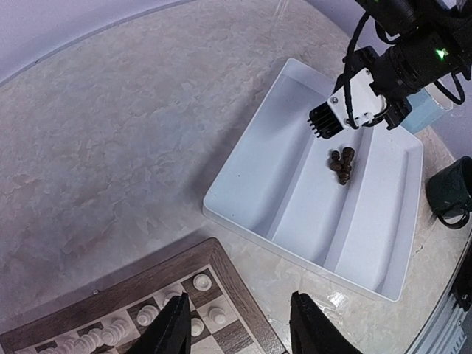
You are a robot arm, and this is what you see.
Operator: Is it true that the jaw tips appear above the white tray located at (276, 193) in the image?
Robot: no
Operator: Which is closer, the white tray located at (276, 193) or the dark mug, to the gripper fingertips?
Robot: white tray
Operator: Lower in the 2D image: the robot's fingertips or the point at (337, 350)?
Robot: the point at (337, 350)
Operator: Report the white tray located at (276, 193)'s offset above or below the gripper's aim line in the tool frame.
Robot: 0.067 m down
